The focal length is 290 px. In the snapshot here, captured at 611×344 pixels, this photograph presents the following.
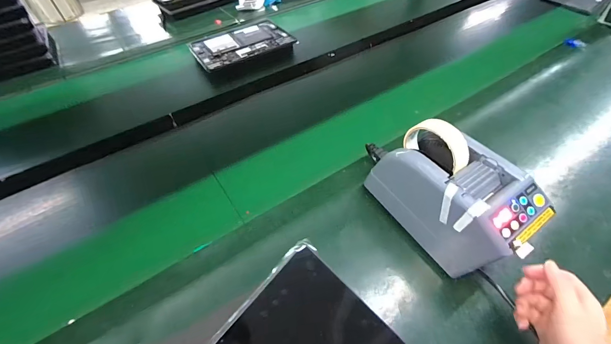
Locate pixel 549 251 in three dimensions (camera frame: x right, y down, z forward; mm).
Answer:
(374, 122, 453)

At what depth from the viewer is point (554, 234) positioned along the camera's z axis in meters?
0.47

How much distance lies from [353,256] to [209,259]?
216mm

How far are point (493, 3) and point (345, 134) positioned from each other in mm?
880

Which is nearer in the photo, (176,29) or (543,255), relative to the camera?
(543,255)

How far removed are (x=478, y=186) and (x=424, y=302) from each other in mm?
179

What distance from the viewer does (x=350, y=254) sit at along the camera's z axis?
457mm

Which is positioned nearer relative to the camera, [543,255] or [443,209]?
[443,209]

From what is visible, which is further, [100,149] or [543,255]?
[100,149]

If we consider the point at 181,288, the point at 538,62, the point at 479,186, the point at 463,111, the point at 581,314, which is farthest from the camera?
the point at 538,62

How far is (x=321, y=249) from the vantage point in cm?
46.1

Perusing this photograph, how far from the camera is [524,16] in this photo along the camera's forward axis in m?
0.99

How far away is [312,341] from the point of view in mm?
309

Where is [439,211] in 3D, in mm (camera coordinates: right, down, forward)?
(177, 52, 389)

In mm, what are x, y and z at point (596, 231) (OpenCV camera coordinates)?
(473, 96, 480)

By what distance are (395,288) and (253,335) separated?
0.733 ft

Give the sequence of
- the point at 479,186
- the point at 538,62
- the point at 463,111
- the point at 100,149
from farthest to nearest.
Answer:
1. the point at 100,149
2. the point at 538,62
3. the point at 463,111
4. the point at 479,186

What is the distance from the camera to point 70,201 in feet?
1.88

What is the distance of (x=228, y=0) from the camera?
1014 millimetres

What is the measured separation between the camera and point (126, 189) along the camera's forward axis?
712mm

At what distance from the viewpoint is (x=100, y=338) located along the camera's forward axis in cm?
39.9

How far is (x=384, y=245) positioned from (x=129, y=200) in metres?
0.61

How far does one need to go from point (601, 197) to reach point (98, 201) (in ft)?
3.22
